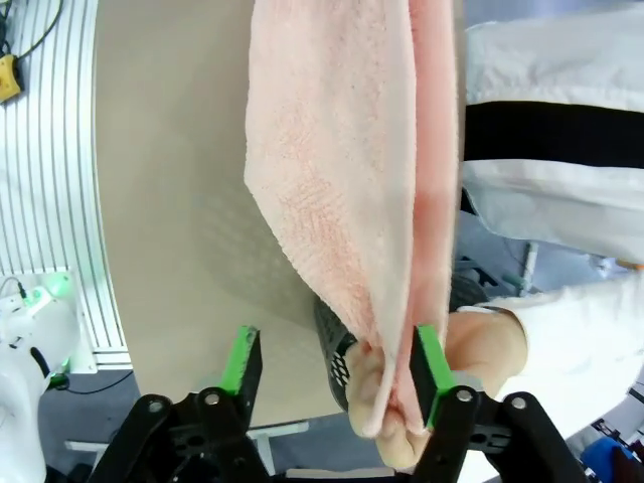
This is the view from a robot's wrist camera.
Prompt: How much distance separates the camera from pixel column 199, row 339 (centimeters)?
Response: 57.0 cm

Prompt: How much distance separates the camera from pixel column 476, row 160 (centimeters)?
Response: 56.9 cm

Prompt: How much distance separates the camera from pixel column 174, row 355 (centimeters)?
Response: 56.7 cm

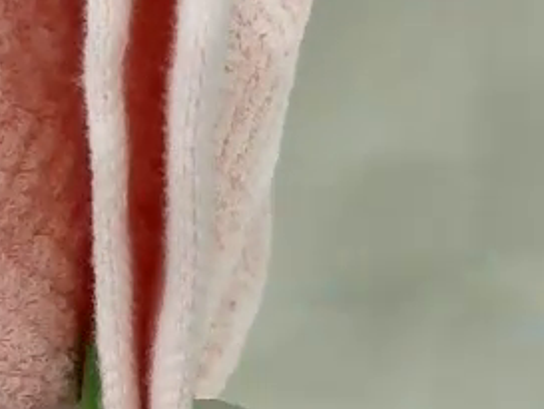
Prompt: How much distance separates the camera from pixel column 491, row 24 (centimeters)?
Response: 49.1 cm

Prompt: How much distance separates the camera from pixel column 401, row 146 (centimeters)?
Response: 52.5 cm

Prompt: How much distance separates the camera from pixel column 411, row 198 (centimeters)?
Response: 53.4 cm

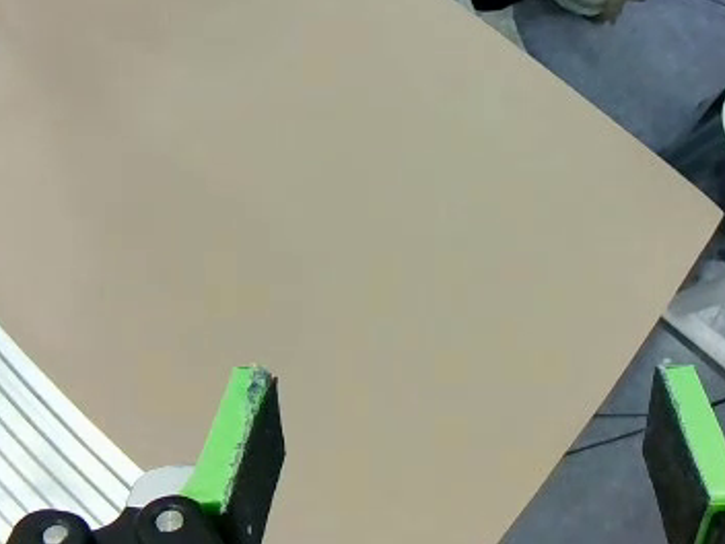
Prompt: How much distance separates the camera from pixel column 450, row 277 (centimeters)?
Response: 74.1 cm

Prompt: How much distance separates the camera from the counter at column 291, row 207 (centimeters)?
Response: 75.1 cm

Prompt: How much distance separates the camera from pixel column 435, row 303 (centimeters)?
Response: 73.5 cm

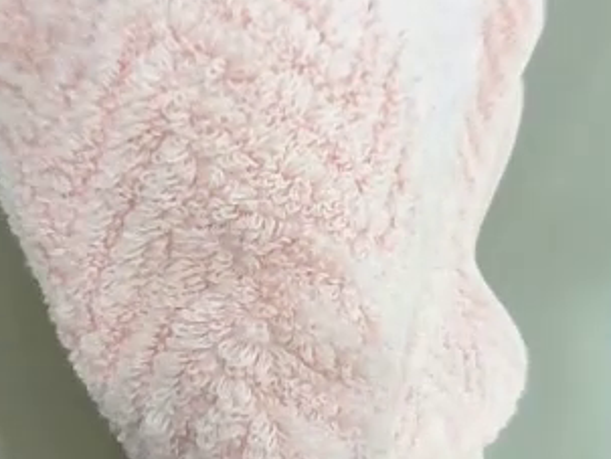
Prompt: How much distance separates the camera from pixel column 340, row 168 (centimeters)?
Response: 11.3 cm

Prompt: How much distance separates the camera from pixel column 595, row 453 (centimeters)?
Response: 45.8 cm

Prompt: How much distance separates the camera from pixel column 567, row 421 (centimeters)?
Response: 42.0 cm

